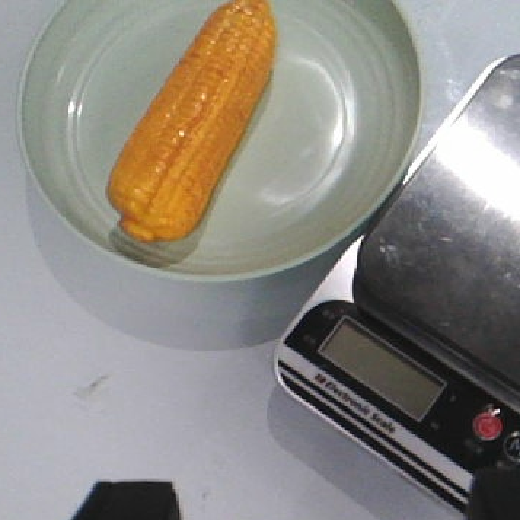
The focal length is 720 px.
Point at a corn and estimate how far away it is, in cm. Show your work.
Pixel: (179, 149)
Opposite edges: (156, 98), (240, 139)
Size in the image = sqrt((240 - 156)**2 + (139 - 98)**2) = 93 px
Actual size ~ 4.3 cm
Distance = focal length * actual size / size in the image = 720 * 4.3 / 93 = 33.3 cm
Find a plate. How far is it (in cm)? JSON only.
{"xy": [325, 152], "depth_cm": 36.5}
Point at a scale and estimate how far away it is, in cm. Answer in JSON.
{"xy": [509, 319], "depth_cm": 30.1}
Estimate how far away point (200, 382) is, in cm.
34.2
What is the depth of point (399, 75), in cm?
36.1
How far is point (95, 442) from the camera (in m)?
0.336
